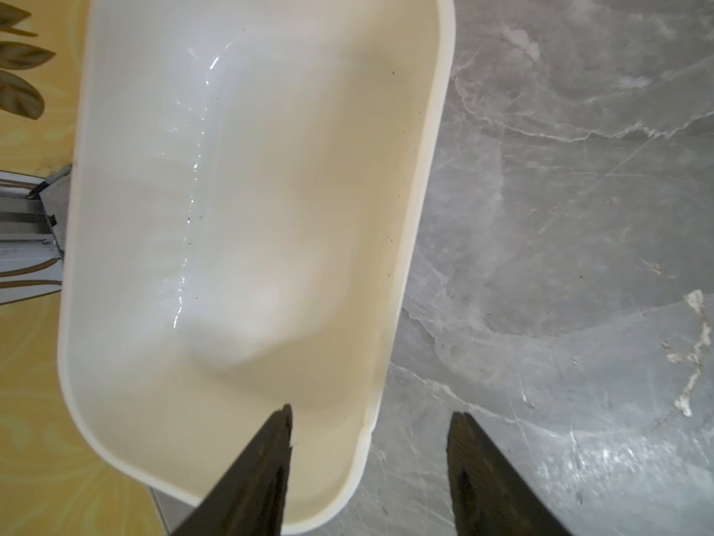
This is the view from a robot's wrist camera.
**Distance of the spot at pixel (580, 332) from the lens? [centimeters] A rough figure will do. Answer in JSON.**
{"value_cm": 16}

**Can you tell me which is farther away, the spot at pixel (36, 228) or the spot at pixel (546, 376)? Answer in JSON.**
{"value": "spot at pixel (36, 228)"}

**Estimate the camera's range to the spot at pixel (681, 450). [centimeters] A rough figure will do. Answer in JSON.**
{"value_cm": 15}

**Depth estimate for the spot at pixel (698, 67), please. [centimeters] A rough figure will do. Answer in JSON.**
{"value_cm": 14}

